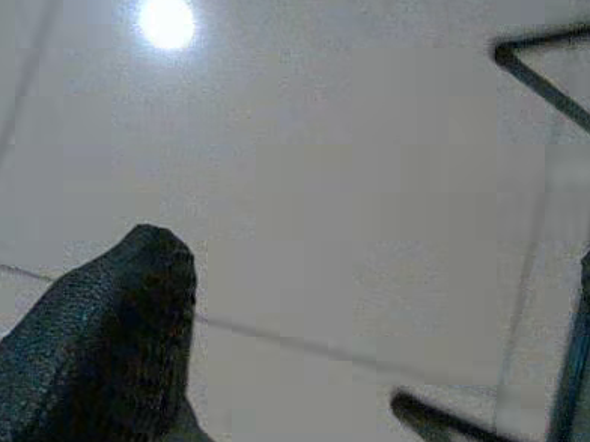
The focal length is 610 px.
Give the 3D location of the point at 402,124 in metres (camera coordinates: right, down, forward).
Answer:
(0.121, -0.108, 0.669)

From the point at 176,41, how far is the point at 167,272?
615 millimetres

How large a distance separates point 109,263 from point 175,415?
0.60 meters

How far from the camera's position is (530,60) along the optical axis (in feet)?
2.25

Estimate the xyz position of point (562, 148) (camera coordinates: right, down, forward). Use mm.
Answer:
(309, -84, 677)

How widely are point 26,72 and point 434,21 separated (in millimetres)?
441

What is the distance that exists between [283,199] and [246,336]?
0.15 meters

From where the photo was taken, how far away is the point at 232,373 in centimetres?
65.0

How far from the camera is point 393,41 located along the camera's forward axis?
26.53 inches

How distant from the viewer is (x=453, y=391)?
66.0cm

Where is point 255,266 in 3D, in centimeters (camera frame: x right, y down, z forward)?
(-4.1, 4.8, 65.3)

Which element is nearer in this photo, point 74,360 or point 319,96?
point 74,360

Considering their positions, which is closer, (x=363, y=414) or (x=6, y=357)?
(x=6, y=357)

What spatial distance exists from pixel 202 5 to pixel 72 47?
0.463 ft

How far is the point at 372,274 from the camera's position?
659 millimetres

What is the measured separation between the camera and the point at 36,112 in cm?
65.0

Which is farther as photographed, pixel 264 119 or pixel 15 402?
pixel 264 119

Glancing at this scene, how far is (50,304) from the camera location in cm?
7.8

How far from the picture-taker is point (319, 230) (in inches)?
25.80

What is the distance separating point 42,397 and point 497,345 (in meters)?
0.66

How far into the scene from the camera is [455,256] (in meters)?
0.67
